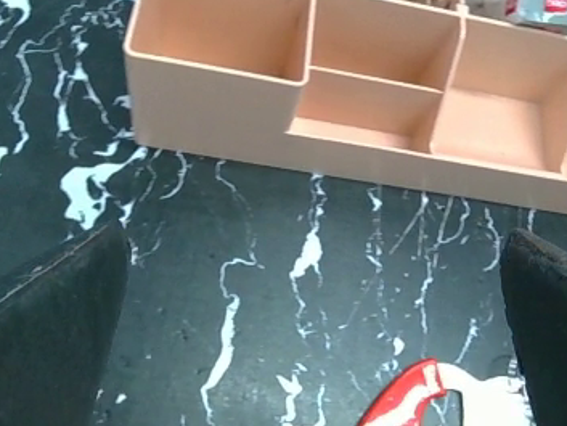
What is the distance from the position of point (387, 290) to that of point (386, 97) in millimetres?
107

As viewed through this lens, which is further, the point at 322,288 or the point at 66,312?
the point at 322,288

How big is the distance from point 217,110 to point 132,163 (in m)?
0.068

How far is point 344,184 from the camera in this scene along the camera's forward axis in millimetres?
371

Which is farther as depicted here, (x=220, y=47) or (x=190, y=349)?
(x=220, y=47)

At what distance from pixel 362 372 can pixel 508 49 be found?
19.1 cm

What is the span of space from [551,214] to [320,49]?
17.8 cm

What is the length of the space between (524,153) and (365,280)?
124 millimetres

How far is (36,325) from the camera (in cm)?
10.6

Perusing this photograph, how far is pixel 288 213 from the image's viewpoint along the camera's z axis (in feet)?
1.177

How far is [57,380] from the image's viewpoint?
11.5cm

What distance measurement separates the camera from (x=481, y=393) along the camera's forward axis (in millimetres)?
337

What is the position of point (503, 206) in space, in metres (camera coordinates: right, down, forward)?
(0.136, -0.004, 0.383)

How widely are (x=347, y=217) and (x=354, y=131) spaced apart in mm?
52

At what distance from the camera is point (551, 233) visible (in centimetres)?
38.1

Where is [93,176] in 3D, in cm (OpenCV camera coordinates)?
(-10.3, -2.1, 34.9)

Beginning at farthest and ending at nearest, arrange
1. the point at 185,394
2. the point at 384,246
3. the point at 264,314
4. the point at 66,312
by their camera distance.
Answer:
the point at 384,246 → the point at 264,314 → the point at 185,394 → the point at 66,312

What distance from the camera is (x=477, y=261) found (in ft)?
1.202

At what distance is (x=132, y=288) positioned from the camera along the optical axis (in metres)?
0.331

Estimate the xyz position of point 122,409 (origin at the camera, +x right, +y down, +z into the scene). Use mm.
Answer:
(-75, 92, 309)

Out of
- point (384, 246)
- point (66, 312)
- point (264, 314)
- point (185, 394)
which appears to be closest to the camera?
point (66, 312)

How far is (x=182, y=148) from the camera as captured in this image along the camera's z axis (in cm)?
35.9

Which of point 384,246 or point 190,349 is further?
point 384,246
